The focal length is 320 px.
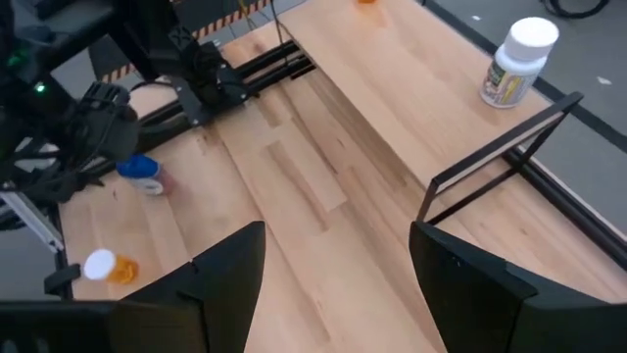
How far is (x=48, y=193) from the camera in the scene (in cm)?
38.8

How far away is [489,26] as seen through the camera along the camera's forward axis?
1816mm

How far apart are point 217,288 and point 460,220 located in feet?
1.625

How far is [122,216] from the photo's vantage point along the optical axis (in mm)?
577

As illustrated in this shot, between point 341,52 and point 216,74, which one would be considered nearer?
point 341,52

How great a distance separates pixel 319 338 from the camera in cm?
44.1

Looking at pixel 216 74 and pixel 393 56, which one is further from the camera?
pixel 216 74

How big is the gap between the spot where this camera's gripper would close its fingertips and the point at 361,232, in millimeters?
405

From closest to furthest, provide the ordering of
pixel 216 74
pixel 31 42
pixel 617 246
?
pixel 31 42 → pixel 617 246 → pixel 216 74

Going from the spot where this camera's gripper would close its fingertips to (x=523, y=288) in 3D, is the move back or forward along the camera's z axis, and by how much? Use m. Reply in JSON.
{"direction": "back", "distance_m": 0.047}

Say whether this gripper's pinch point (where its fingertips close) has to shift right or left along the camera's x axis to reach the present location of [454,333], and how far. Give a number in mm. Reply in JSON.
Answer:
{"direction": "right", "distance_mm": 26}

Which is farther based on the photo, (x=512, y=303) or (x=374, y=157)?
(x=374, y=157)

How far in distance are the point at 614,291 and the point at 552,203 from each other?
13.2cm

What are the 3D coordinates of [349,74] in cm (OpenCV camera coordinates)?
(5.5, -15.1, 46.1)

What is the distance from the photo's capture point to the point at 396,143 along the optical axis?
0.396 metres

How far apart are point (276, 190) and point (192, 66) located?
0.257m

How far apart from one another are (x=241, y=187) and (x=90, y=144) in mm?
239

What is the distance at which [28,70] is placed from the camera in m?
0.330

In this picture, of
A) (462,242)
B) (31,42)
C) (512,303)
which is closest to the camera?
(512,303)

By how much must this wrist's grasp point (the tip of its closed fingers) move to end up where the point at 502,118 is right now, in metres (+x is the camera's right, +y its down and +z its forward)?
(0.226, -0.093, 0.282)

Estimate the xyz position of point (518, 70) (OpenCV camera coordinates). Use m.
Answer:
(0.226, -0.118, 0.343)

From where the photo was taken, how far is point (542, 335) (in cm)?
5.4

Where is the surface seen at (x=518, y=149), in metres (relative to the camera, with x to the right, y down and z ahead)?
(0.332, -0.046, 0.506)

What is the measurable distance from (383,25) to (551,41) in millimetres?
242

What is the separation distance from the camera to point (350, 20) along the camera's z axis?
1.685 ft

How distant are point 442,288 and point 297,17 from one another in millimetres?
544

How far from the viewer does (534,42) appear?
1.047 feet
